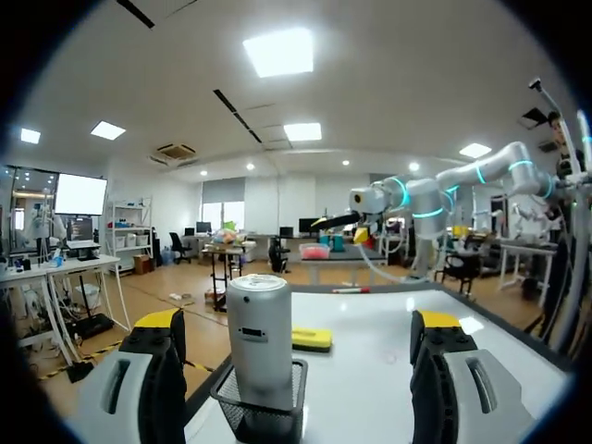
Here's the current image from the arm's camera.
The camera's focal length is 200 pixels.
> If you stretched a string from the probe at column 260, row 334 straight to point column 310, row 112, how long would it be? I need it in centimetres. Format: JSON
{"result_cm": 294.7}
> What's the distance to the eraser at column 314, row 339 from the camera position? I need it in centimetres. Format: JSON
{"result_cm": 32.7}
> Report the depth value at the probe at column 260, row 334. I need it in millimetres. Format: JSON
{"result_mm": 116}
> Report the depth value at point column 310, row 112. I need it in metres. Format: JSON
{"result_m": 2.475}
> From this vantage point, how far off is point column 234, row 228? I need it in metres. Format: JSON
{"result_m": 2.250}
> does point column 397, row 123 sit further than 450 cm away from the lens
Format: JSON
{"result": false}
